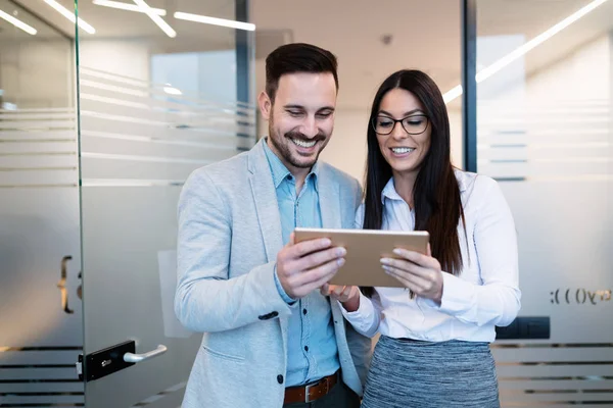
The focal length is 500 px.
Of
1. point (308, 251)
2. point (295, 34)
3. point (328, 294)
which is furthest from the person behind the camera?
point (295, 34)

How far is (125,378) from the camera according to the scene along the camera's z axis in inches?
84.4

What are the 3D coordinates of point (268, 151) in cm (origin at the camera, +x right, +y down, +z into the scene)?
(-14, -19, 178)

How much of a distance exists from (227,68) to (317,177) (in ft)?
4.75

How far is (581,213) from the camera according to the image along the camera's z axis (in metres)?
2.56

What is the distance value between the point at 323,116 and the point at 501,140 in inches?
52.5

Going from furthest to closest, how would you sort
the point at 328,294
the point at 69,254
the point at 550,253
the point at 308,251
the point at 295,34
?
the point at 295,34 → the point at 69,254 → the point at 550,253 → the point at 328,294 → the point at 308,251

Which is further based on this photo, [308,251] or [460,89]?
[460,89]

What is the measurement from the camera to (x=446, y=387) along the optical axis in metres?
1.53

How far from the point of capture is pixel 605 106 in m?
2.59

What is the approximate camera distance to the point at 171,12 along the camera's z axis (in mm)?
2613

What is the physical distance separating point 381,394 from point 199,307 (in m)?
0.67

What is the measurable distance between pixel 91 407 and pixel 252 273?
3.39ft

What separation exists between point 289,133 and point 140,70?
1.15 m

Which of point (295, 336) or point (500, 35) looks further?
point (500, 35)

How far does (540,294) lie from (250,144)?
1.85 meters

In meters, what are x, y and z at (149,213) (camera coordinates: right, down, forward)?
(-0.75, 0.05, 2.37)

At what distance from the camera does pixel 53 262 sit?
10.2ft

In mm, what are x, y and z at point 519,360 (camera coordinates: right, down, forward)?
(1110, 817, 2598)

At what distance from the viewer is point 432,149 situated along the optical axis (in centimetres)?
174

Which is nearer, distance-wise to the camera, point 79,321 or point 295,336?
point 295,336

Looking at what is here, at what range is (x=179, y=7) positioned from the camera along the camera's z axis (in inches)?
105

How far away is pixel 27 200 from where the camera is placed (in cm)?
303
